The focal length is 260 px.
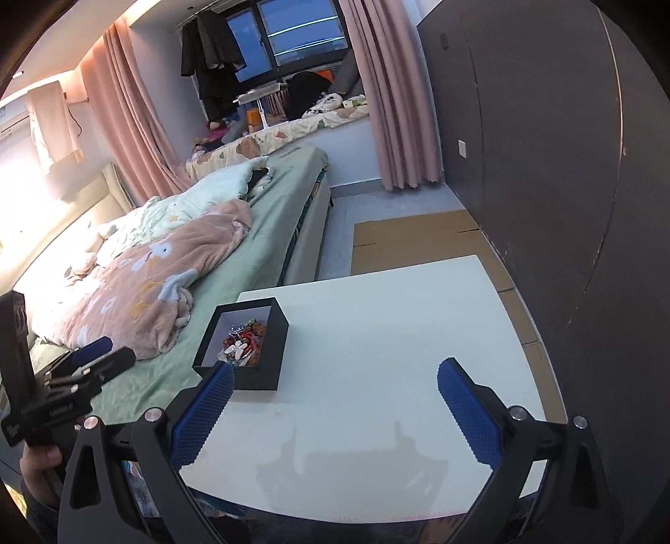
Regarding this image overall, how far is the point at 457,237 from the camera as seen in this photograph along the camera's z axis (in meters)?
1.171

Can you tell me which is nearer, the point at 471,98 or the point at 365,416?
the point at 365,416

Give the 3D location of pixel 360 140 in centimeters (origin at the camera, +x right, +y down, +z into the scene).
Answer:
(17.9, -101.2, 157.8)

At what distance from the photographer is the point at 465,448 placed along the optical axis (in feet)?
0.651

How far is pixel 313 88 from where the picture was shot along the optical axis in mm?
1657

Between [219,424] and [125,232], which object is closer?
[219,424]

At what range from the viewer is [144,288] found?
467 millimetres

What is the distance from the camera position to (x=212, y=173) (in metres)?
1.057

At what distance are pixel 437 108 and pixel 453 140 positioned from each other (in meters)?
0.309

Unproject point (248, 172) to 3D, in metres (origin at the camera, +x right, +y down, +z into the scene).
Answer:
(-0.359, -0.476, 0.963)

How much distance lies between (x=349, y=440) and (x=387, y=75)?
5.615 feet

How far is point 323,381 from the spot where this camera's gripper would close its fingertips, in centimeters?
19.8

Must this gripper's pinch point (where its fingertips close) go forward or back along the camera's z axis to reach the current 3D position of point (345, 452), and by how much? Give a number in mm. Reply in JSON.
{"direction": "forward", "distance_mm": 104}

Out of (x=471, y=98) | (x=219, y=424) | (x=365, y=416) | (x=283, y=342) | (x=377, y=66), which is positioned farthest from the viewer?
(x=377, y=66)

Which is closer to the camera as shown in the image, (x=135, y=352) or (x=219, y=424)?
(x=219, y=424)

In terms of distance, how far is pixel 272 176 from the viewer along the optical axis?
3.667ft

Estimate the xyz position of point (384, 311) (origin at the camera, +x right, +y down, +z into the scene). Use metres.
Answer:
(0.072, 0.036, 0.370)

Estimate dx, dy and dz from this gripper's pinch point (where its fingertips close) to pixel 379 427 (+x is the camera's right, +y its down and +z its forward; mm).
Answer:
(47, 116, 117)

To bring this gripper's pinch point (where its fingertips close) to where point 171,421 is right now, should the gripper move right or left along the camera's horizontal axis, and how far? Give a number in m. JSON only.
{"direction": "left", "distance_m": 0.054}

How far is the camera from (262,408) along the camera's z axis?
0.973ft

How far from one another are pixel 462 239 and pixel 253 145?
1.538 m

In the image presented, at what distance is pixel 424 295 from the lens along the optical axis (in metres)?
0.369

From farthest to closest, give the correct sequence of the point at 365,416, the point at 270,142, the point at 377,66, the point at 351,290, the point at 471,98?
1. the point at 270,142
2. the point at 377,66
3. the point at 471,98
4. the point at 351,290
5. the point at 365,416

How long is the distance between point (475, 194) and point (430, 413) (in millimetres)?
1262

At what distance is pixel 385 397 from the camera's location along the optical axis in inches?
10.69

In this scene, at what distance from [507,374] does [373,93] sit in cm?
159.5

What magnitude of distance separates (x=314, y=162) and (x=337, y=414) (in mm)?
1380
